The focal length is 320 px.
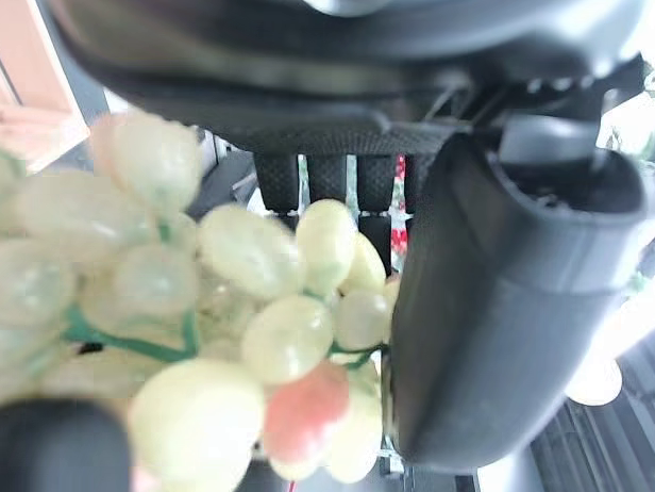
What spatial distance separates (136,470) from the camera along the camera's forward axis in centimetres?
7.1

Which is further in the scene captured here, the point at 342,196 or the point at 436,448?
the point at 342,196

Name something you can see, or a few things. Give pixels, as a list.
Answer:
- grapes [246,309]

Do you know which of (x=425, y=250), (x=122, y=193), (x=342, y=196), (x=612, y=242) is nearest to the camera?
(x=612, y=242)

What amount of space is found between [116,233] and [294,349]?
0.054 m

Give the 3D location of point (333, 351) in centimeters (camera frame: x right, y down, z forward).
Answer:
(0.2, 3.3, 10.1)

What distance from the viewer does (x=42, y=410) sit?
0.206ft

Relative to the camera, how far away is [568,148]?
5.2cm

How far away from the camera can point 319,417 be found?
3.63 inches

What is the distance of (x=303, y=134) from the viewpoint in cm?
7.1

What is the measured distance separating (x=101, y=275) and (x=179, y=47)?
0.064 meters

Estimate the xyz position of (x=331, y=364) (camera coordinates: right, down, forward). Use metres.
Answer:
(0.001, 0.036, 0.096)

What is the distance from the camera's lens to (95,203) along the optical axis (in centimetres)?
8.5

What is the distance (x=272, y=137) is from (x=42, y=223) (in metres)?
0.058

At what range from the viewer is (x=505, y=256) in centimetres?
5.2

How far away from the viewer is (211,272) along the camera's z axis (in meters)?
0.094

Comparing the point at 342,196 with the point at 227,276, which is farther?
the point at 342,196

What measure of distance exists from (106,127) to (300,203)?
68mm
